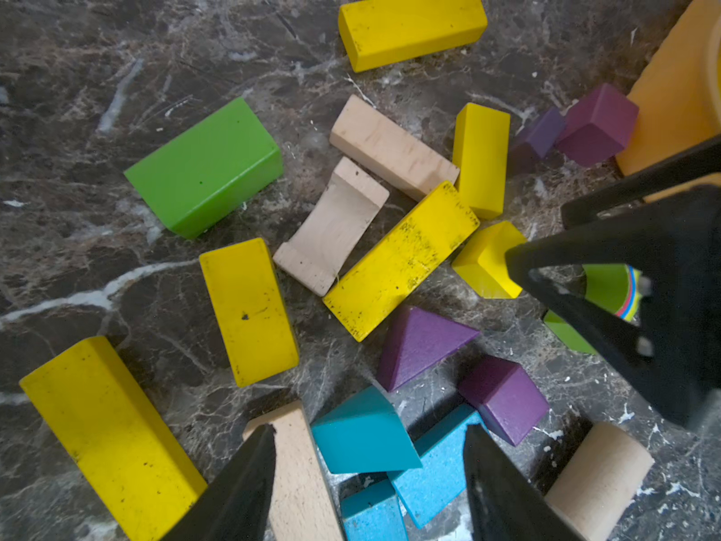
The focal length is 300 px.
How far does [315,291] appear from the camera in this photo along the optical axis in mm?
143

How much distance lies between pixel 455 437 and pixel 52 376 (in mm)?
192

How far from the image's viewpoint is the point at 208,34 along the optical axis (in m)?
0.171

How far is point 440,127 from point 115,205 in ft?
0.615

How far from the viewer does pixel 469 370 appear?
7.29 inches

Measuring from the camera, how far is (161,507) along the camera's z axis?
0.137 meters

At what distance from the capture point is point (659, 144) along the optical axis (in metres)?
0.182

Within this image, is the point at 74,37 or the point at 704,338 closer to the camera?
the point at 704,338

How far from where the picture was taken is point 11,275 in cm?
14.6

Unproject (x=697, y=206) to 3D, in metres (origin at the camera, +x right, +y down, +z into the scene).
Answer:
(0.084, -0.015, 0.073)

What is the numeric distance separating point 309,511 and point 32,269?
17.1 centimetres

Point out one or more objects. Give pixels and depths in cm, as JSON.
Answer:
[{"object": "shorter bar", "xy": [248, 309], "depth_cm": 13.7}, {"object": "big bar", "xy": [107, 431], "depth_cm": 13.6}, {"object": "long bar", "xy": [400, 259], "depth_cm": 15.9}]

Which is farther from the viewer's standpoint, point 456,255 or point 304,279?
point 456,255

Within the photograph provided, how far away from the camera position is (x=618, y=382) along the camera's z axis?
0.204 meters

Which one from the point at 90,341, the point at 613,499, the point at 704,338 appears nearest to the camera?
the point at 704,338

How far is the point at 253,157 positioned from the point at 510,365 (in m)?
0.165

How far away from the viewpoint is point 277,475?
0.482 ft

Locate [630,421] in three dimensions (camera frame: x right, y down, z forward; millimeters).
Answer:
(186, 97, 203)
